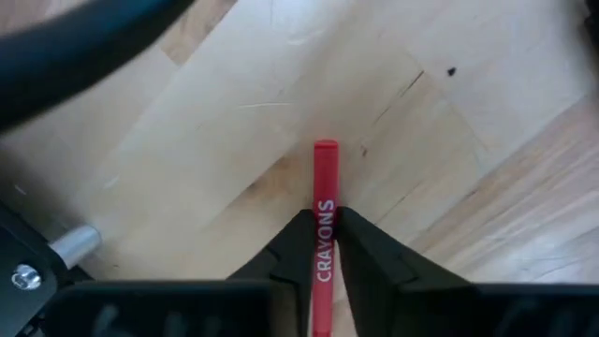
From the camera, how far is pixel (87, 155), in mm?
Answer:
102
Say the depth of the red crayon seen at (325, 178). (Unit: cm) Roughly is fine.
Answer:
9
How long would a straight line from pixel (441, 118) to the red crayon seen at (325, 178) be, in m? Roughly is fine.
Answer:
0.04
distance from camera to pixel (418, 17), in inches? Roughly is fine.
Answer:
3
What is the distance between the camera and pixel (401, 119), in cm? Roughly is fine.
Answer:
9
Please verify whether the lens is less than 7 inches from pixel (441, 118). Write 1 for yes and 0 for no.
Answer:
1
